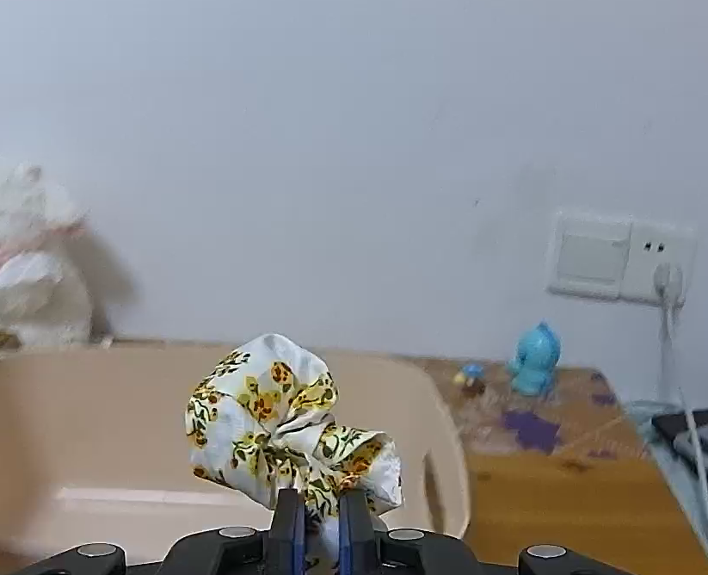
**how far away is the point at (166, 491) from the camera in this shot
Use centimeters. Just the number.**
43.3

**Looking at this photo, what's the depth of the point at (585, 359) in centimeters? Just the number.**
70.6

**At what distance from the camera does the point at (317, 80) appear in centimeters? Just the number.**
63.0

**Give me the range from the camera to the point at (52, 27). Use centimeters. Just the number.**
61.6

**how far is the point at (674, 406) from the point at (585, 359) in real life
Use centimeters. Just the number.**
13.5

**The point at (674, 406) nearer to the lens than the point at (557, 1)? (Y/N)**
N

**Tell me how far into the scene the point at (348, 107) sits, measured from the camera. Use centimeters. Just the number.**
63.7

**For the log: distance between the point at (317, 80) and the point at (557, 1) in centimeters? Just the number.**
26.1

